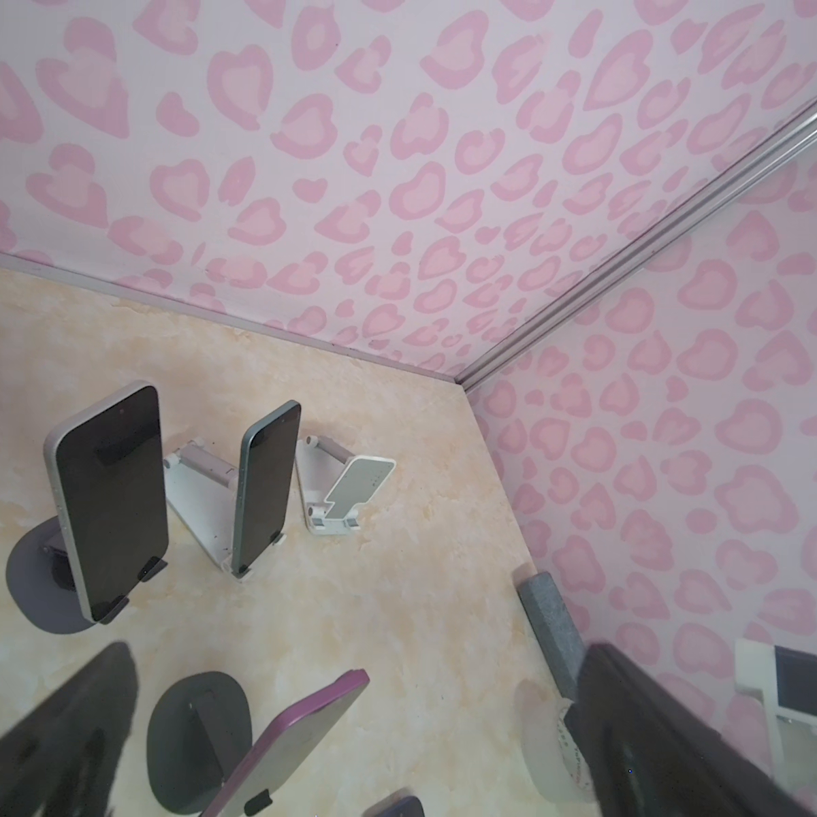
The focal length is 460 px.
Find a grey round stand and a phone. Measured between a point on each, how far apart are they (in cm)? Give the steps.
Grey round stand: pixel (39, 580), depth ≈ 33.2 cm
Phone: pixel (107, 446), depth ≈ 25.5 cm
Difference across the image ≈ 13.4 cm
Depth difference = 33.2 − 25.5 = 7.7 cm
Straight-line distance = √(difference across the image² + depth difference²) = √(13.4² + 7.7²) = 15.5 cm
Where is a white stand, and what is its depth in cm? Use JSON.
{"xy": [343, 478], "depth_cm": 47.9}
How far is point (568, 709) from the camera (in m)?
0.563
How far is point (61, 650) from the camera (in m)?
0.322
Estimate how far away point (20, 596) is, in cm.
32.1
